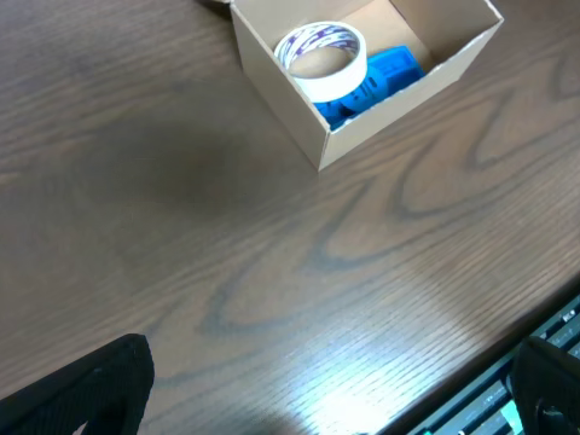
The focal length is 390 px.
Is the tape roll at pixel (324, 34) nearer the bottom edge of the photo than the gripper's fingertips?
No.
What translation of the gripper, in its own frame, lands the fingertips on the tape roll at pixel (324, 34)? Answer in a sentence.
Move 7mm to the left, 65mm up and 374mm forward.
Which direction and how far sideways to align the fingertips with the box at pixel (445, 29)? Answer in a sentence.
It comes to 116mm to the right.
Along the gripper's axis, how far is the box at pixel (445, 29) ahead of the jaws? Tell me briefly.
370mm forward.
